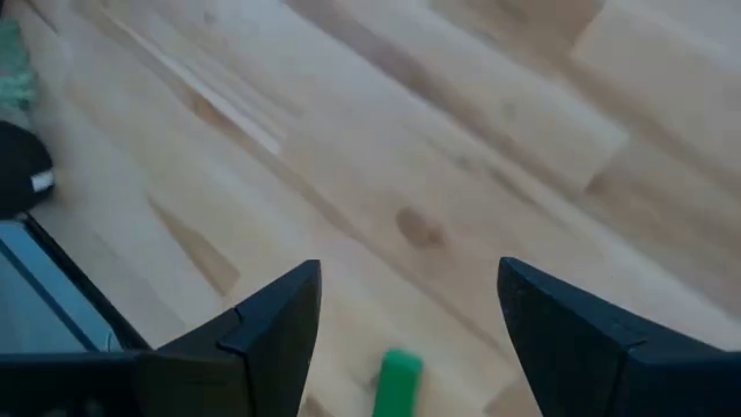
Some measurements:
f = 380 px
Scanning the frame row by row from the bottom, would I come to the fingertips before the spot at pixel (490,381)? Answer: no
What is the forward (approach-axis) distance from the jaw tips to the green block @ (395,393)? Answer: 8.7 cm
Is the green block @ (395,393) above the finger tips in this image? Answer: no
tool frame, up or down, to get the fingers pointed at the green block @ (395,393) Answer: down
